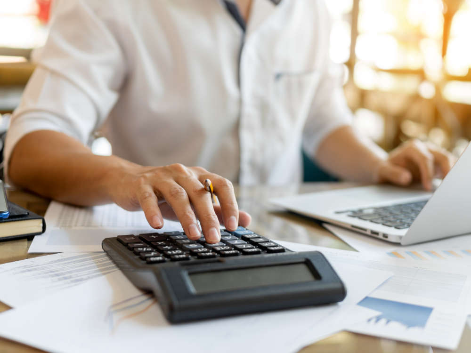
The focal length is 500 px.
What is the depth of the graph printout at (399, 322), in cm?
37.7
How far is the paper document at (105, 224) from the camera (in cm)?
62.9
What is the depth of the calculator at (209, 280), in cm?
38.8
